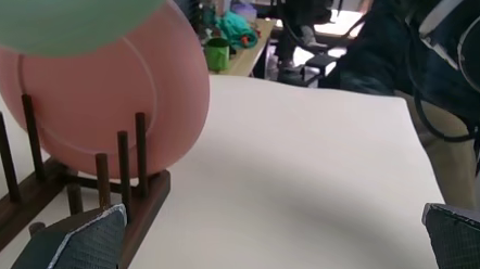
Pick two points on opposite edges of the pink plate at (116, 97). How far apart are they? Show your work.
Physical span ≈ 16.8 cm
Edge pixels: (19, 124), (208, 73)
Span in the image = sqrt((208 - 19)^2 + (124 - 73)^2) = 196 px
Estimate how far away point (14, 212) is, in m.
0.338
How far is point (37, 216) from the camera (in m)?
0.357
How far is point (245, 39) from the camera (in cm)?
105.0
